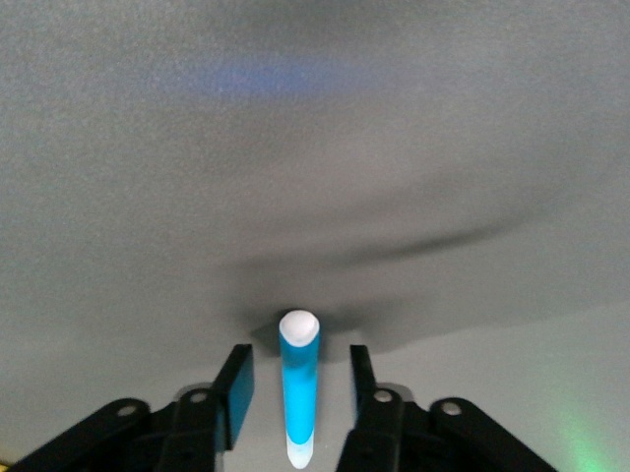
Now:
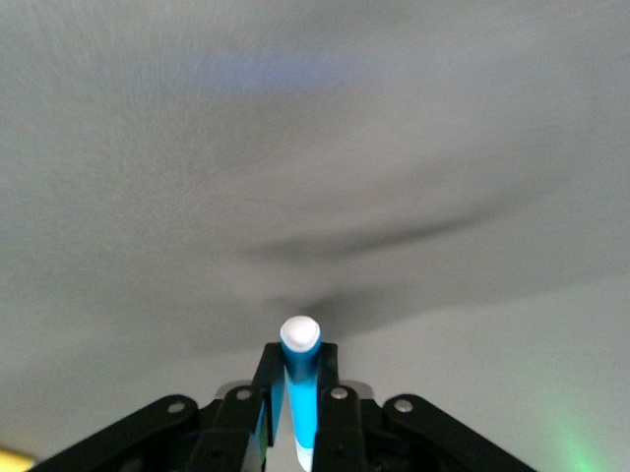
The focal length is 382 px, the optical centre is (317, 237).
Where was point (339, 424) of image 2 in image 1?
on the gripper
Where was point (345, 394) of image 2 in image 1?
on the gripper
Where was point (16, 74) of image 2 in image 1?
out of view
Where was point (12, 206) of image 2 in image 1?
out of view
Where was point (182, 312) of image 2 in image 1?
[165, 324]
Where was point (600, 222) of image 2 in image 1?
out of view
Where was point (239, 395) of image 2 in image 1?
on the gripper
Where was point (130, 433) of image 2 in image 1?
on the gripper
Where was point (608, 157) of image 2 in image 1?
out of view
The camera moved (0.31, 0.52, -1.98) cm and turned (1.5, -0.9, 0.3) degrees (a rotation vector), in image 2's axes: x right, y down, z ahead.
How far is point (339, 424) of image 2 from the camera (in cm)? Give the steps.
Match in image 1: it moves with the camera, so can't triangulate
Depth by eye ~ 9.7 cm
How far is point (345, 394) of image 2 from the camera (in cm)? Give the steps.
Match in image 1: it moves with the camera, so can't triangulate
Depth by eye ~ 11.7 cm
